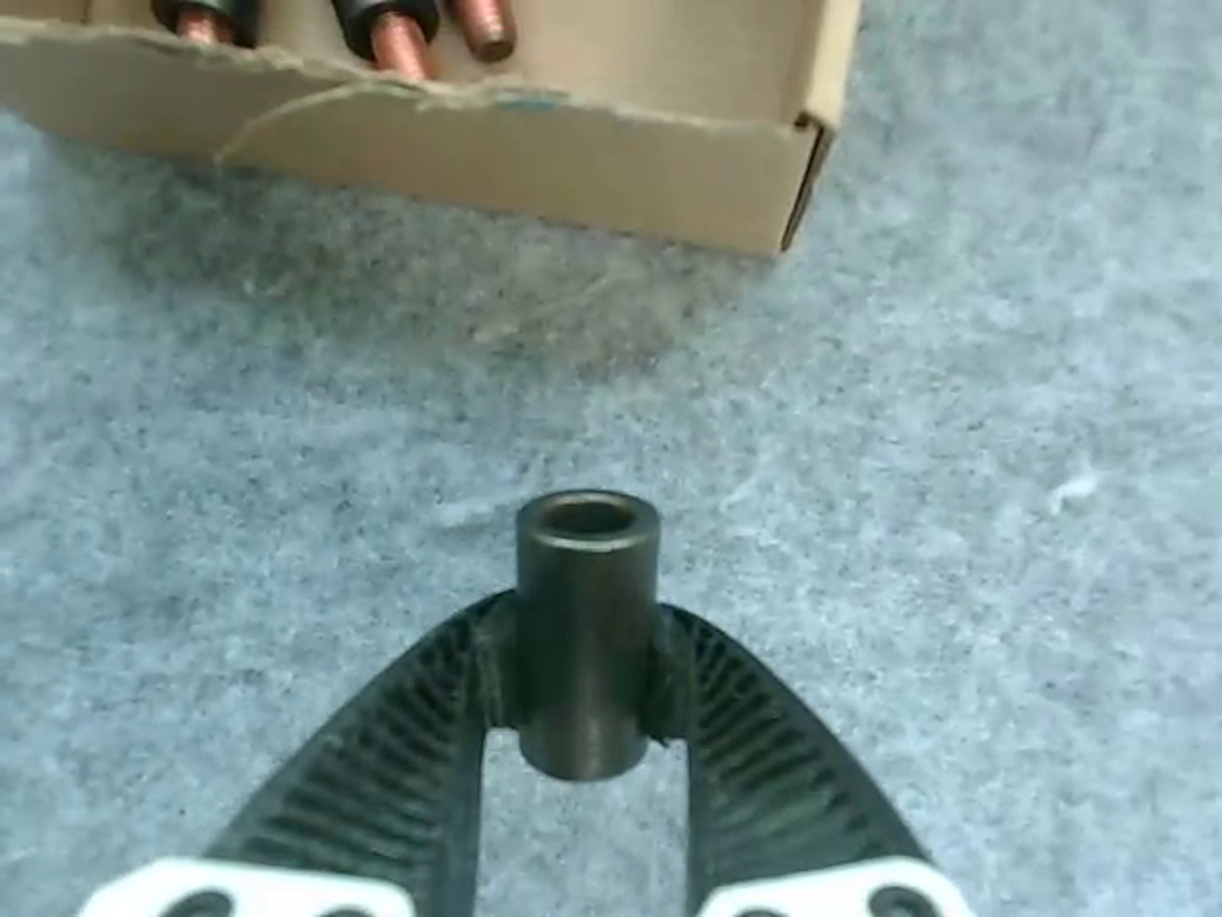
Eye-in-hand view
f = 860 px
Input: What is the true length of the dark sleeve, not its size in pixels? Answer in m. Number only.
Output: 0.039
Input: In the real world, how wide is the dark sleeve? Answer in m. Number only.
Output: 0.019
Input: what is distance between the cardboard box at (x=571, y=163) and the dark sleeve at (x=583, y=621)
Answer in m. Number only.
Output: 0.073
